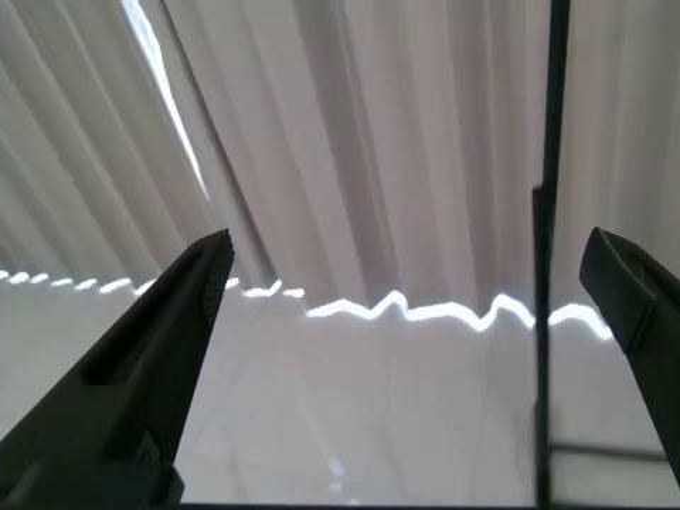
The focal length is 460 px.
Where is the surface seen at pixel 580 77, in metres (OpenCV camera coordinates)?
(0.550, -0.407, 1.018)

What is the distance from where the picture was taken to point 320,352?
1504 mm

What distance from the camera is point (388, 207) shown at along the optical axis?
138.7 centimetres

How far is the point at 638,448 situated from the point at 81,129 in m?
1.888

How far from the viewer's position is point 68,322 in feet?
6.142

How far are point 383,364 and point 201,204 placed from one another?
853 millimetres

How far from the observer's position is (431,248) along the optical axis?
1.448m

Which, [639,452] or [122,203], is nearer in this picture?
[639,452]

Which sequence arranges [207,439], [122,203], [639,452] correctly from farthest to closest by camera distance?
1. [122,203]
2. [207,439]
3. [639,452]

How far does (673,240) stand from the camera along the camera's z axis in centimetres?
116.5

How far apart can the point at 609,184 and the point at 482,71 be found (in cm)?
43.7

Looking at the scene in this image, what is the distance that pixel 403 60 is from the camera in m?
1.112

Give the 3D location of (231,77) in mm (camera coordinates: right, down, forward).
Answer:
(-291, -483, 1276)

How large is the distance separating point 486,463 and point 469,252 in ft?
1.916

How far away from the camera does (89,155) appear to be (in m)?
1.666

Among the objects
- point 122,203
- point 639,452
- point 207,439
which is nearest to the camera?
point 639,452

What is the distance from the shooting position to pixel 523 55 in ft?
3.389

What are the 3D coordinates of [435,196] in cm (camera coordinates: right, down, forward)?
(27.7, -16.9, 131.2)

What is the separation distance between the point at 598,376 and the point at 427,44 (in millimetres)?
968

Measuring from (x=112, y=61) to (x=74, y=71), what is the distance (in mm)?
150

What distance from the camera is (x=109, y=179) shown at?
1.718m

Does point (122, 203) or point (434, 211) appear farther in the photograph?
point (122, 203)
